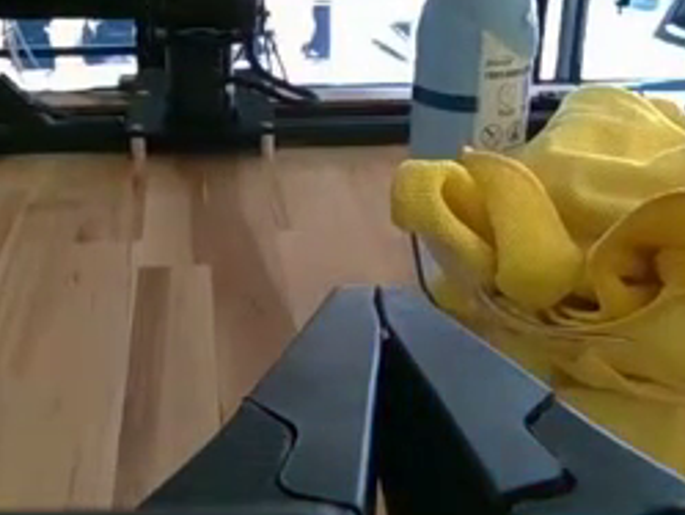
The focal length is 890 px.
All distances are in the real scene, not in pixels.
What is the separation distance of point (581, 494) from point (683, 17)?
4.107 metres

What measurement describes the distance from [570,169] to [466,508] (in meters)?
0.297

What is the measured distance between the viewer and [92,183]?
2.207 feet

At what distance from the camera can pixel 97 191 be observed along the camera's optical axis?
65.6 cm

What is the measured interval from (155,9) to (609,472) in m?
0.678

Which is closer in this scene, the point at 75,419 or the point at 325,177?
the point at 75,419

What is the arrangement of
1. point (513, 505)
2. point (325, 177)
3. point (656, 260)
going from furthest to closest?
point (325, 177) > point (656, 260) > point (513, 505)

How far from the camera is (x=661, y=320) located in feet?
0.979

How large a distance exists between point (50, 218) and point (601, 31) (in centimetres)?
360.7

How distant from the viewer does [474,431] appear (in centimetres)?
7.2

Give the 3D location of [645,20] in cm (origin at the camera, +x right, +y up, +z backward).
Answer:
(129.4, 101.7, -381.8)

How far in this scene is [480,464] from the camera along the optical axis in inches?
2.65

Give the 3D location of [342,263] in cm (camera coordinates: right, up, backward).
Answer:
(-0.1, -0.3, -56.5)

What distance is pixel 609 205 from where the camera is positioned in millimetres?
338

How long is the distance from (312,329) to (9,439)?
34.0 cm

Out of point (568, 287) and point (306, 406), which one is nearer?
point (306, 406)

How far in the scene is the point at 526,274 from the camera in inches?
12.86

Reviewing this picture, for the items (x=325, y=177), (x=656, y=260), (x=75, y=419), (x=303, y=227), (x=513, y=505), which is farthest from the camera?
(x=325, y=177)

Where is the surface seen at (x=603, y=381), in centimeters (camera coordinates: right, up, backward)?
(8.8, -4.1, -31.3)

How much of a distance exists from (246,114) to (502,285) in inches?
18.46

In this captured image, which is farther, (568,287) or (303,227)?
(303,227)

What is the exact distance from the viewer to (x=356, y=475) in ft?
0.213

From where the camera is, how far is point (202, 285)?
0.531 m
